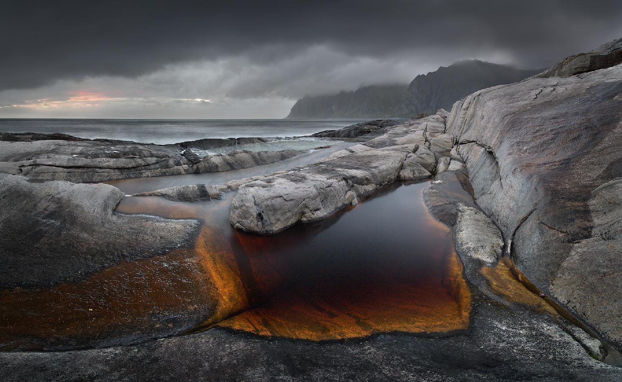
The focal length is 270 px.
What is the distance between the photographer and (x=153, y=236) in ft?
24.9

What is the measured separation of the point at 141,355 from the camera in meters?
3.63

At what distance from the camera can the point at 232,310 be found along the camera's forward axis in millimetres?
5312

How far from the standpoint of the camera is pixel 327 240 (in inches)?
333

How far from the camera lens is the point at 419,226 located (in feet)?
30.3

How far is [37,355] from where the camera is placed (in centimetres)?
344

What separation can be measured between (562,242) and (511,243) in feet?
4.69

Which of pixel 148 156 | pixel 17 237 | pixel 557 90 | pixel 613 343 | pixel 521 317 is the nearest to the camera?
pixel 613 343

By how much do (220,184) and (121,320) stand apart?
10359mm

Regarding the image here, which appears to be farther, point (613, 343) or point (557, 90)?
point (557, 90)

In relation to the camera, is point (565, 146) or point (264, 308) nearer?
point (264, 308)

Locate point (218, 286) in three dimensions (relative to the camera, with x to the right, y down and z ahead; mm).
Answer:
(-2042, 2107, 6051)

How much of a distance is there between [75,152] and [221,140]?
1101 cm

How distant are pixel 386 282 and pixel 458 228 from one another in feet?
12.0

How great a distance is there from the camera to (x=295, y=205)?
30.8 feet

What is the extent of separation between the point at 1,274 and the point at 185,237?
11.8 feet

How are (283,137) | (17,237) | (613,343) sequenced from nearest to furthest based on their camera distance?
(613,343) < (17,237) < (283,137)

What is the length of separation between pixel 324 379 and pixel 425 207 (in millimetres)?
8906

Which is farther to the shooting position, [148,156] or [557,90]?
[148,156]

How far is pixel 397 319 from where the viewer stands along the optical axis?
4988 mm

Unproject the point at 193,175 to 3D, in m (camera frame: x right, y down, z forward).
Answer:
(-7.36, -0.96, 17.22)

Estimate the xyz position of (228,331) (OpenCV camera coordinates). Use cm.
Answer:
(-138, 236, 459)

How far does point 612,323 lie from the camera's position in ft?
13.4
